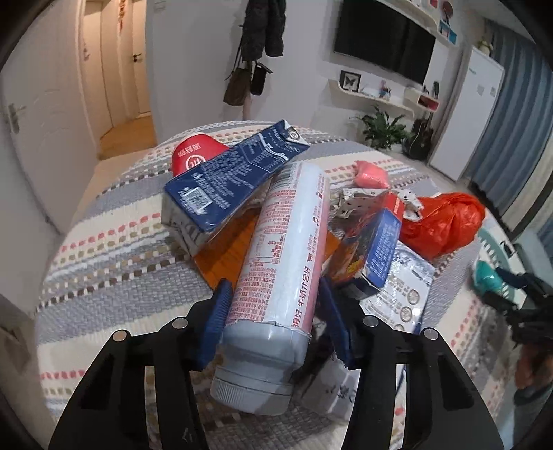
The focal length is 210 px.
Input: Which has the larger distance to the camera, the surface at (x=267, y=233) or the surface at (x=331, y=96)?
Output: the surface at (x=331, y=96)
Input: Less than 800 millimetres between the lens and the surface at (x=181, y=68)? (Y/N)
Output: N
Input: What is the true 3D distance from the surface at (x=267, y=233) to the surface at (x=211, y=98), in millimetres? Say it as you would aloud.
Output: one thousand five hundred eighty-seven millimetres
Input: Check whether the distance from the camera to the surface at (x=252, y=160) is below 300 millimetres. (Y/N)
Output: Y
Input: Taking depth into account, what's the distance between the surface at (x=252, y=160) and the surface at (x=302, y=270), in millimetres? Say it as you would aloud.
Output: eighty millimetres
